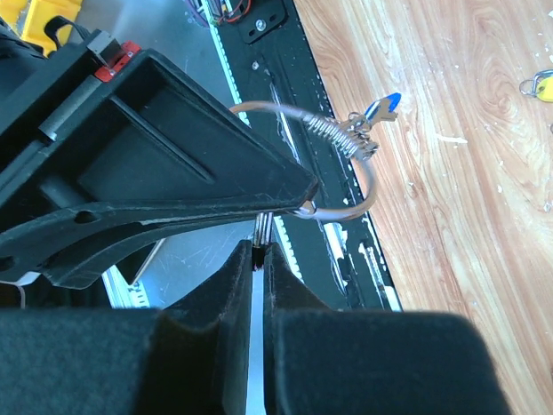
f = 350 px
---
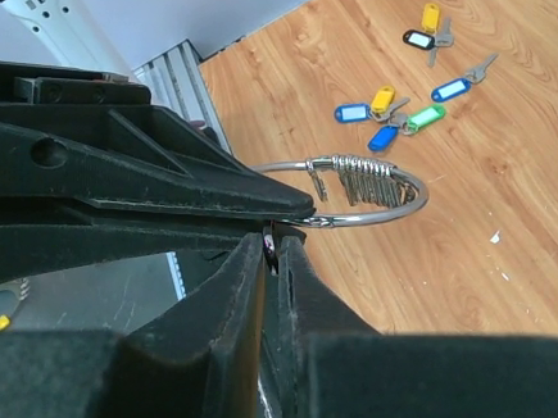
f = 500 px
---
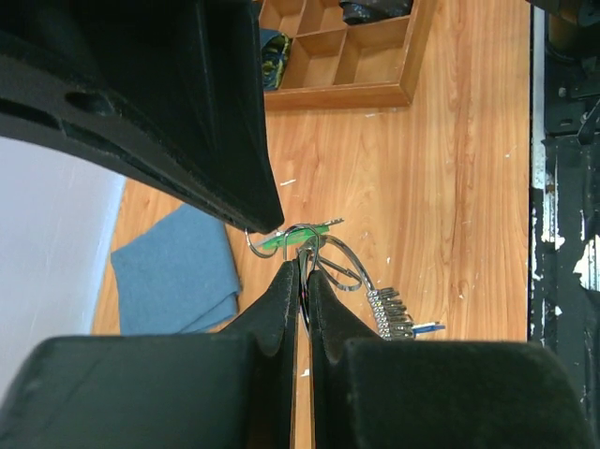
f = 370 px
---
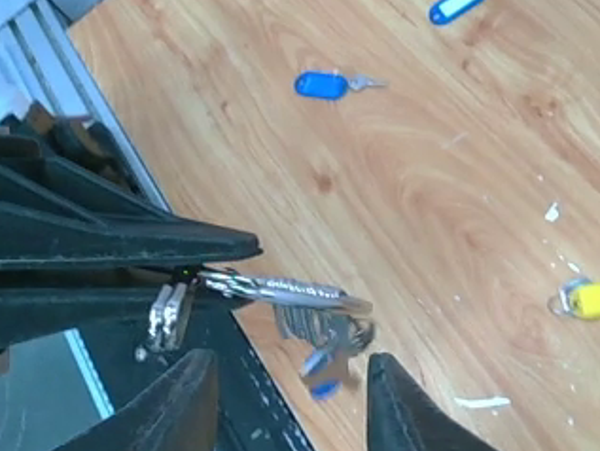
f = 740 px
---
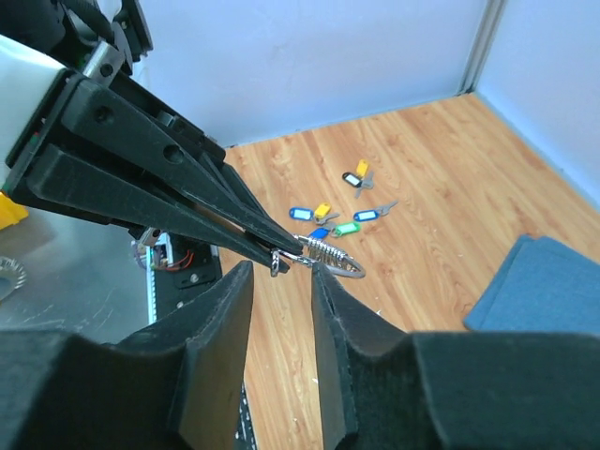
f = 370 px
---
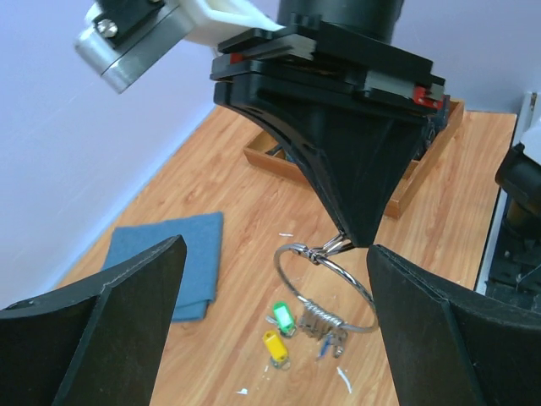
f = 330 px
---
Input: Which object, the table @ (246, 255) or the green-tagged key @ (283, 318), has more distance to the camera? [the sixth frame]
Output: table
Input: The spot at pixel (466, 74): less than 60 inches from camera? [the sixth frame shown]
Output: yes
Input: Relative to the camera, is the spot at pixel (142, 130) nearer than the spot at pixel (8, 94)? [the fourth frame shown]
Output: no
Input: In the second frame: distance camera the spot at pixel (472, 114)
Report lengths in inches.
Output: 22.9
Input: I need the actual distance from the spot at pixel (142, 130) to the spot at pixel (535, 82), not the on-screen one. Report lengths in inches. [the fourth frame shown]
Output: 13.5
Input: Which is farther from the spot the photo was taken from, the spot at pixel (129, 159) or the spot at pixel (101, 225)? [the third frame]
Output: spot at pixel (101, 225)
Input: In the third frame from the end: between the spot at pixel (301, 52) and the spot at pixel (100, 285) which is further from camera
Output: spot at pixel (301, 52)
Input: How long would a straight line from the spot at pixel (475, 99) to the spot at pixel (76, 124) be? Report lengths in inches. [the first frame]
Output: 14.5
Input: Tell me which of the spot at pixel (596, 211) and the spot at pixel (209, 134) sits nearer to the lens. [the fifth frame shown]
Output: spot at pixel (596, 211)
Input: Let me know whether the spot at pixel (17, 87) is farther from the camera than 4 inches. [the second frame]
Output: yes
